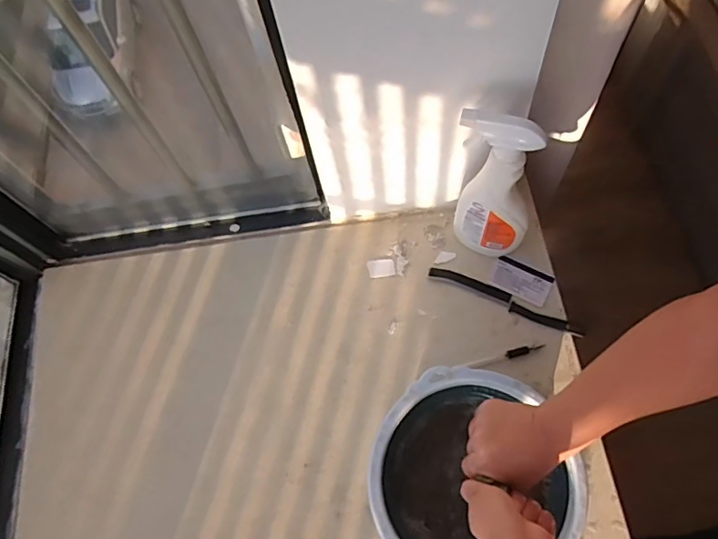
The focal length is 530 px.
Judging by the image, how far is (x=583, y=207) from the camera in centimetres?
138.4

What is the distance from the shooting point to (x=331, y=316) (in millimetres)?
762

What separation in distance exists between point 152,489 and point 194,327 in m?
0.21

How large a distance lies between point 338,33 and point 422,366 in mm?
431

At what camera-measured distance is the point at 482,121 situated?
549 millimetres

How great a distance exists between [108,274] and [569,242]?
1.10 metres

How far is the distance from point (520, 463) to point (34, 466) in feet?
2.03

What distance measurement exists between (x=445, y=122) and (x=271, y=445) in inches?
18.23

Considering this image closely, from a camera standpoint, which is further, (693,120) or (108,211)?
(693,120)

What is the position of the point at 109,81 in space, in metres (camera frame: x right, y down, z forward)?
(-0.298, -0.225, 0.652)

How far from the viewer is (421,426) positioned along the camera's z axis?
64.9 cm

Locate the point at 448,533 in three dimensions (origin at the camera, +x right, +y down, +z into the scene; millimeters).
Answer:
(102, 297, 599)

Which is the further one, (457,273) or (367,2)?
(457,273)

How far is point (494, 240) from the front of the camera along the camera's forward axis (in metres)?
0.73

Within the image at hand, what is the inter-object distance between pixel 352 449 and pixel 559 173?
745mm

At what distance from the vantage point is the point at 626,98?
4.762ft

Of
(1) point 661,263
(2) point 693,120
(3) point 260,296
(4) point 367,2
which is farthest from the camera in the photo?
(1) point 661,263

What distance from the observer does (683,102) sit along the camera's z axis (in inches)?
46.02

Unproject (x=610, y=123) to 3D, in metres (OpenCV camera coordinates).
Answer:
(0.726, -0.421, 1.510)

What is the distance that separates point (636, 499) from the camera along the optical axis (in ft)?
3.54

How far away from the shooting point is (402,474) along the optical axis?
627 millimetres

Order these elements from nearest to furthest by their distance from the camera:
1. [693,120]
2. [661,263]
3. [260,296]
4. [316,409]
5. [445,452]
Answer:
[445,452], [316,409], [260,296], [693,120], [661,263]
